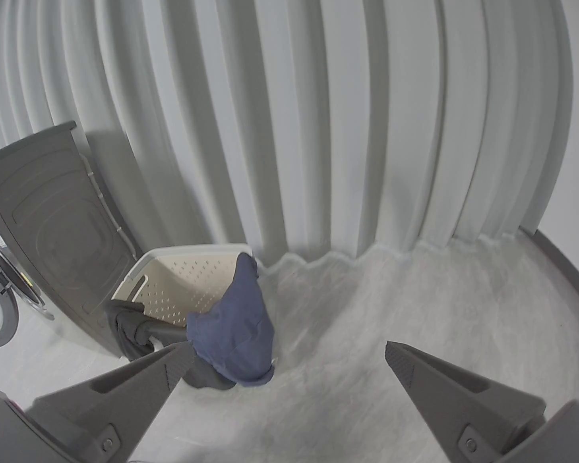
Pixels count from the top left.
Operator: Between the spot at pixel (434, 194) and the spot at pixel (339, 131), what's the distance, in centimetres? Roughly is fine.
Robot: About 52 cm.
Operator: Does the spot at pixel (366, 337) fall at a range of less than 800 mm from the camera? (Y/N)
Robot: Y
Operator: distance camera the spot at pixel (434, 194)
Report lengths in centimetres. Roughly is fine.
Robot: Looks like 81 cm.
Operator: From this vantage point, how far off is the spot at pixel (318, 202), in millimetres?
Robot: Roughly 807 mm from the viewpoint.
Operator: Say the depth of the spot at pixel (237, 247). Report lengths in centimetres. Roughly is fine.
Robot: Close to 56 cm.
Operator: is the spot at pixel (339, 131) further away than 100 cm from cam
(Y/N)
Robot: N
